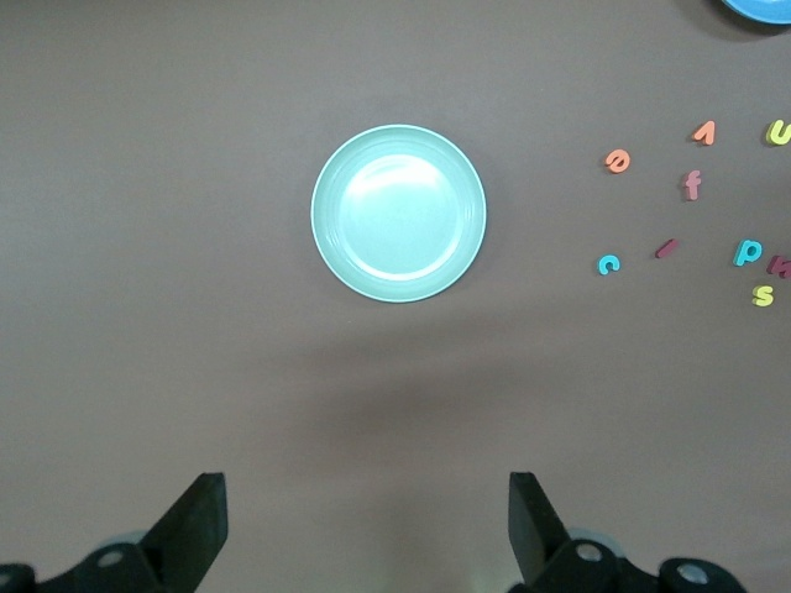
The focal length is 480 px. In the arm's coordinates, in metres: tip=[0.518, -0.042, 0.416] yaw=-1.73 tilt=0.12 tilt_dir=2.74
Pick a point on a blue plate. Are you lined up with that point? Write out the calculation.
Blue plate: at (399, 203)
Going straight down, the gripper lands at: (400, 284)
Error right in the picture ≈ 0.001 m
Error up in the picture ≈ 0.094 m
Picture right, in the arm's axes = (cos(yaw), sin(yaw)) = (cos(-1.73), sin(-1.73)) = (-0.159, -0.987)
Picture up, in the arm's axes = (-sin(yaw), cos(yaw)) = (0.987, -0.159)
Move = error right × picture right + error up × picture up = 0.001 × (-0.159, -0.987) + 0.094 × (0.987, -0.159) = (0.093, -0.016) m
New position = tip + move = (0.518, -0.042) + (0.093, -0.016) = (0.611, -0.058) m
Length of the move = √(0.093² + (-0.016)²) = 0.094 m
Lined up (within 0.02 m)? 0.094 ≥ 0.02, so no
